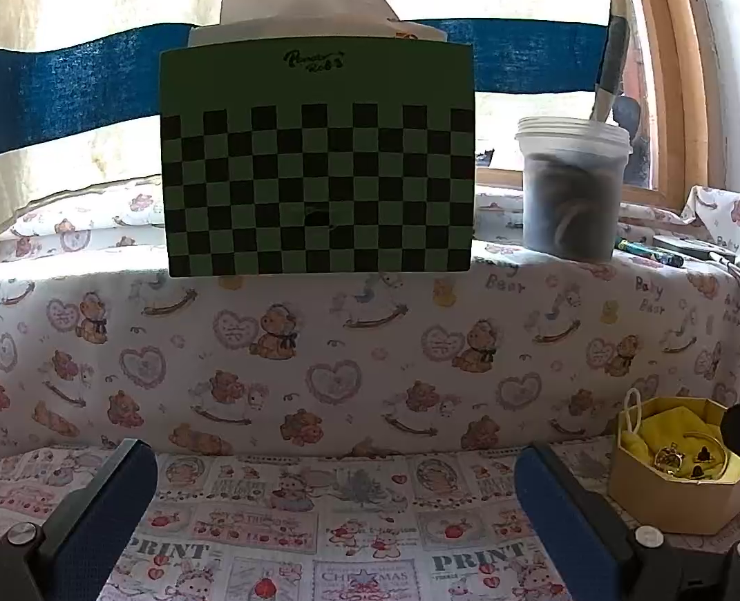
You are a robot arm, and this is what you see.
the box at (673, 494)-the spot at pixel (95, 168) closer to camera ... The box at (673, 494)
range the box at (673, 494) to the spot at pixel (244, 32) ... 36.6 centimeters
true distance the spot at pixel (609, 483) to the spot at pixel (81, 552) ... 30.0 centimeters
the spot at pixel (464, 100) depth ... 21.0 centimeters
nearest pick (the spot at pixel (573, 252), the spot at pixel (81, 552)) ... The spot at pixel (81, 552)
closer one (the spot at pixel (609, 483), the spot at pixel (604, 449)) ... The spot at pixel (609, 483)
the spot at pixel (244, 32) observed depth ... 19.9 centimeters
